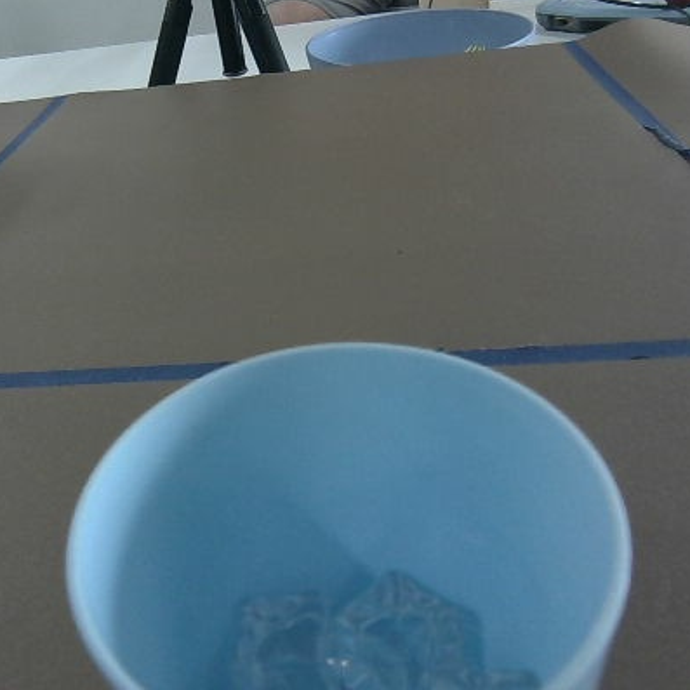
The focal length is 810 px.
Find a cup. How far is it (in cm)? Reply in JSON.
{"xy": [317, 468], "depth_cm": 15.3}
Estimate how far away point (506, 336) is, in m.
0.291
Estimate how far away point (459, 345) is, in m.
0.291
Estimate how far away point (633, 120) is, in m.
0.453
